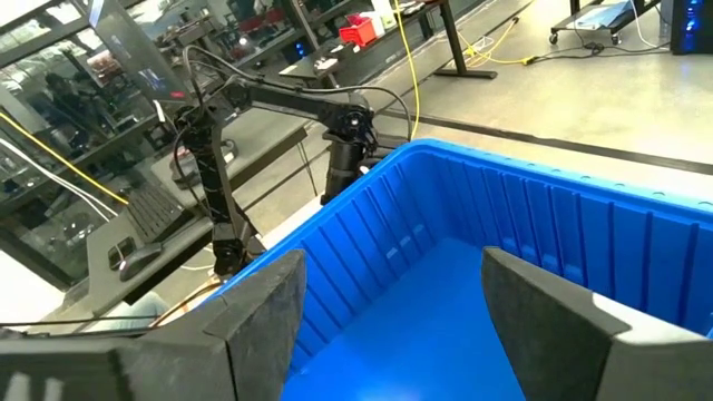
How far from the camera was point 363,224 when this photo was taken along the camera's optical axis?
1.617ft

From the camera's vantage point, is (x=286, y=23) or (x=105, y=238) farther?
(x=286, y=23)

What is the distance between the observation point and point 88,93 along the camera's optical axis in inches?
119.14

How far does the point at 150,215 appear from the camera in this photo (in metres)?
1.128

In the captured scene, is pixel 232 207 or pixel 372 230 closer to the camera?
pixel 372 230

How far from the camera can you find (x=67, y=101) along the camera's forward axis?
297.6 cm

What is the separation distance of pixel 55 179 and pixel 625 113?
4.157m

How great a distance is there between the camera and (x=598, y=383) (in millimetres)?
60

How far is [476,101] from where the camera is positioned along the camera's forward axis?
9.652 ft

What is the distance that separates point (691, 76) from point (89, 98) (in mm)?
4380

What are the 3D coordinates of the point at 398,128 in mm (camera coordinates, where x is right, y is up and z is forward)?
(304, 629, 3149)

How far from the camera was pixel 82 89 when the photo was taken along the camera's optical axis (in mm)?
3001

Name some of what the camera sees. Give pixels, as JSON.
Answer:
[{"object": "bin", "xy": [468, 267]}]

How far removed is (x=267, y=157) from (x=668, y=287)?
0.924 meters

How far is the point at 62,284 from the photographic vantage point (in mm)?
3131

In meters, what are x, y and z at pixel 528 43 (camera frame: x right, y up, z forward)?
(1.545, 1.468, 3.350)

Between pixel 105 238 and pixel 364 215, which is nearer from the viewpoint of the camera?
pixel 364 215

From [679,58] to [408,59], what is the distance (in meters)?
2.649
